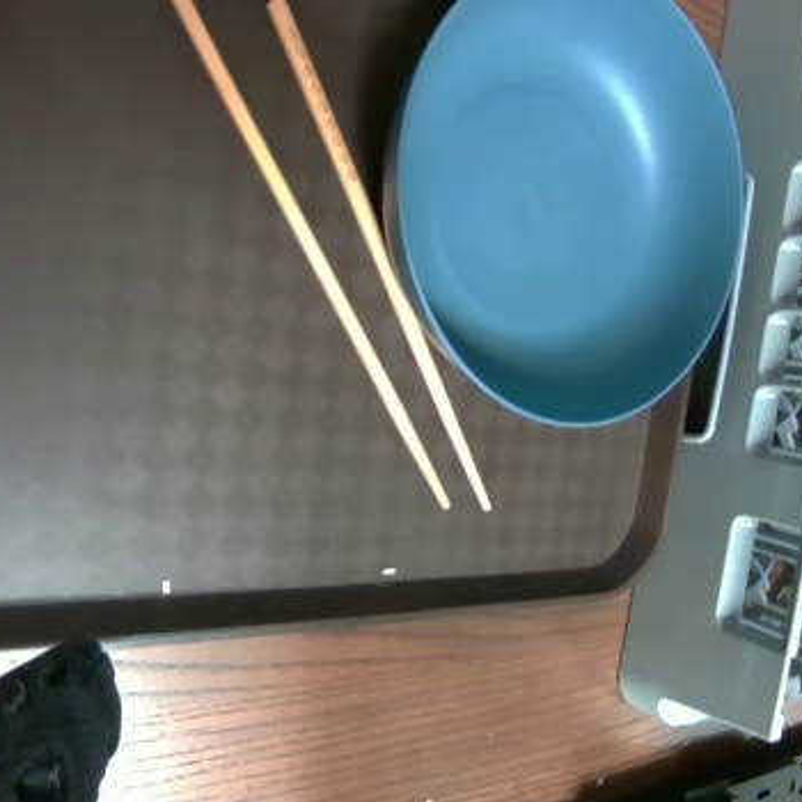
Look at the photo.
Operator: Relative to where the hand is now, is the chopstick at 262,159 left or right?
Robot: Left.
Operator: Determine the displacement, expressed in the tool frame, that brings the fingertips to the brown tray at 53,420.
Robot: 144 millimeters left / 47 millimeters down / 168 millimeters forward.
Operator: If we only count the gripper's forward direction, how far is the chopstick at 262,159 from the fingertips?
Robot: 238 millimeters.
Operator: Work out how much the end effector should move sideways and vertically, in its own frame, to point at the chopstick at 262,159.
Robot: 76 millimeters left / 33 millimeters up.
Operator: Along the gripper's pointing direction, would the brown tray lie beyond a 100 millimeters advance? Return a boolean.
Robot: True
